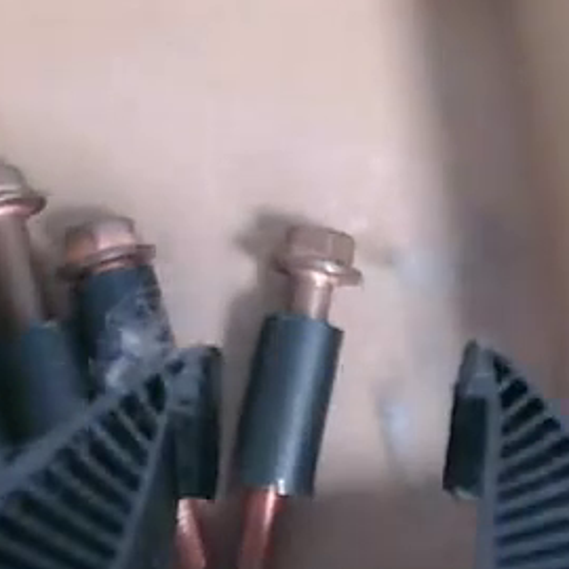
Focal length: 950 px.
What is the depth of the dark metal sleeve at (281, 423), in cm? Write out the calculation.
True span ≈ 3.3 cm
Opposite edges: (270, 485), (302, 317)
Span in the image = √((302 - 270)² + (485 - 317)²) = 171 px
Distance from the camera = focal length · true span / span in the image = 950 · 3.3 / 171 = 18.3 cm
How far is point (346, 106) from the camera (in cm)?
22.1
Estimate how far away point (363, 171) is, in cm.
21.7
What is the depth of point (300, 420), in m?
0.188
